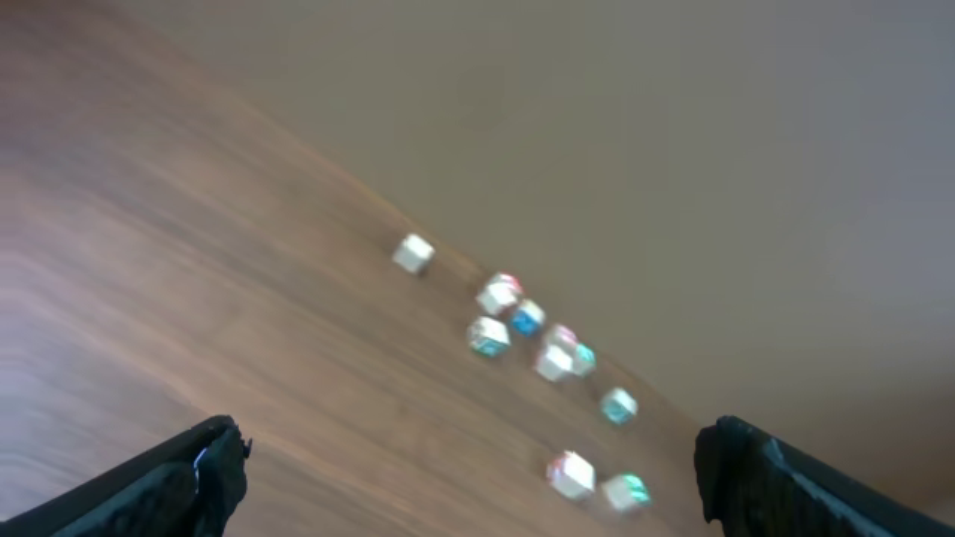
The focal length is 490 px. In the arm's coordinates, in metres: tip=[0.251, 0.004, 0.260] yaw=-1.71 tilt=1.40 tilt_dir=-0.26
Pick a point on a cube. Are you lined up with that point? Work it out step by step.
Cube: pixel (569, 470)
Spot straight below the gripper: below the picture
Offset right in the picture: about 0.300 m
Offset up in the picture: about 0.208 m
Picture right, in the arm's axes = (cos(yaw), sin(yaw)) = (cos(-1.71), sin(-1.71)) = (-0.139, -0.990)
Picture up, in the arm's axes = (-sin(yaw), cos(yaw)) = (0.990, -0.139)
Move = offset right * picture right + offset up * picture up = 0.300 * (-0.139, -0.990) + 0.208 * (0.990, -0.139) = (0.164, -0.326) m
Goal = tip + move = (0.251, 0.004) + (0.164, -0.326) = (0.415, -0.322) m
Distance to move = sqrt(0.164^2 + (-0.326)^2) = 0.365 m
Lined up (within 0.02 m)? 0.365 >= 0.02, so no
